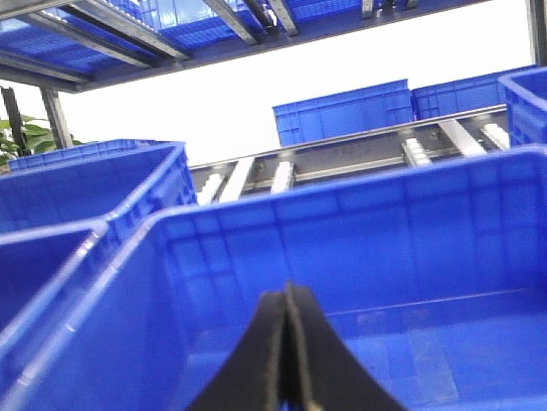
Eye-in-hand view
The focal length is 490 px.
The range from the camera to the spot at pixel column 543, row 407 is 22 centimetres.
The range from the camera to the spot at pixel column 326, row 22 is 186 centimetres.
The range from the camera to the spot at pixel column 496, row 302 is 52 centimetres.
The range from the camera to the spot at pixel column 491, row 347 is 47 centimetres.
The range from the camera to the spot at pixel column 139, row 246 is 50 centimetres.
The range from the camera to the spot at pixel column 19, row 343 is 40 centimetres.
